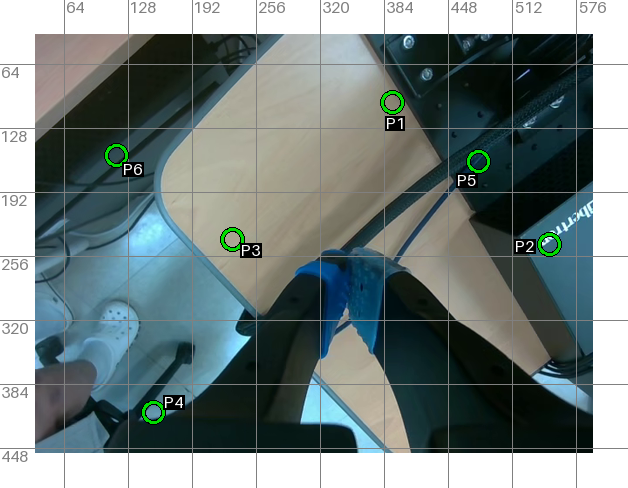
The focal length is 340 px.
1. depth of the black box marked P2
284 mm.
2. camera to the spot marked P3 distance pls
326 mm.
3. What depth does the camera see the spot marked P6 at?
484 mm.
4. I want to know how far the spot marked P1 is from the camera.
311 mm.
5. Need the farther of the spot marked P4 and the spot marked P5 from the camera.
The spot marked P4.
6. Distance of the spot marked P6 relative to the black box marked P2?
536 mm.
